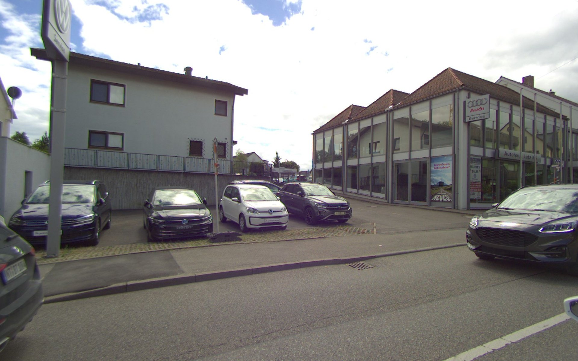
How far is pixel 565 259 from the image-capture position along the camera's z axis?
211 inches

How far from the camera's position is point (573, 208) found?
6251mm

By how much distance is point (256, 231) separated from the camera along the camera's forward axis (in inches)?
340

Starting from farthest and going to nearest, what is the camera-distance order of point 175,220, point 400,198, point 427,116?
point 400,198, point 427,116, point 175,220

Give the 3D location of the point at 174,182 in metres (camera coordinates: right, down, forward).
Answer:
(-6.97, -0.03, 17.64)

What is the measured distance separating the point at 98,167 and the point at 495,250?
17379 millimetres

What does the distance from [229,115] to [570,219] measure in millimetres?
18934

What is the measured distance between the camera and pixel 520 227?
221 inches

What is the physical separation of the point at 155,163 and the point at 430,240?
16.5 m

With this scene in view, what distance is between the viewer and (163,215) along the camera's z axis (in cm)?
801

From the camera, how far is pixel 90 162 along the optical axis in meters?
15.4

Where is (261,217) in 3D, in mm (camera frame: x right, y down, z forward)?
(-971, 1087, 9570)

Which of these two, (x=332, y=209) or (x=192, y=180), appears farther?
(x=192, y=180)

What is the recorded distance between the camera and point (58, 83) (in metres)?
6.36

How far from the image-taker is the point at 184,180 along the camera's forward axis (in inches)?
707

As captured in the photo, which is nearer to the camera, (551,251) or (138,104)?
(551,251)

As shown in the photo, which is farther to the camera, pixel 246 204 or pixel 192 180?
pixel 192 180

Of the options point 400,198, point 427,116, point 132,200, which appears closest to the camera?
point 132,200

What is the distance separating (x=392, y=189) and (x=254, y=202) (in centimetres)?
1375

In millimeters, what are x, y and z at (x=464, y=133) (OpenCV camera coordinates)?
(9638, -2618, 16525)

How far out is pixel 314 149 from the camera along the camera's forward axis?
96.8ft

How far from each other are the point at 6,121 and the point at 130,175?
1859cm

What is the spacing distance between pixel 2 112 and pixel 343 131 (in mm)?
28504
